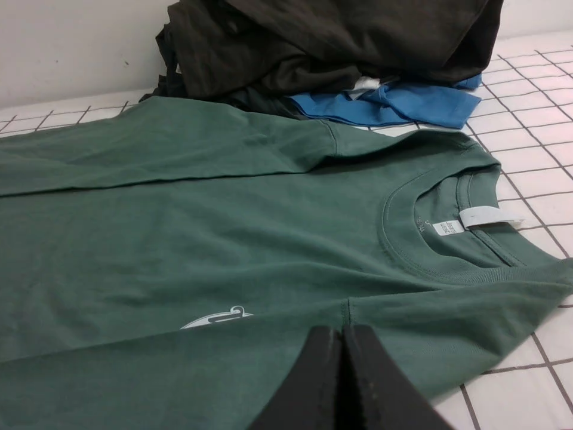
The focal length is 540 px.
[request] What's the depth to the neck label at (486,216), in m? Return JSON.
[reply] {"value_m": 0.36}
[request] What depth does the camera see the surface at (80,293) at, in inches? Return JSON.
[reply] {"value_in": 15}
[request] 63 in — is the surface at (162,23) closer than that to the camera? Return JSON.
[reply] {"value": true}
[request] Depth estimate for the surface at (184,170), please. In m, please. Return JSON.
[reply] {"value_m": 0.49}
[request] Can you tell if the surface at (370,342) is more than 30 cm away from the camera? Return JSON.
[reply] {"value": false}
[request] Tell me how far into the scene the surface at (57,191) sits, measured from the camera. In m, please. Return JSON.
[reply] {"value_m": 0.48}
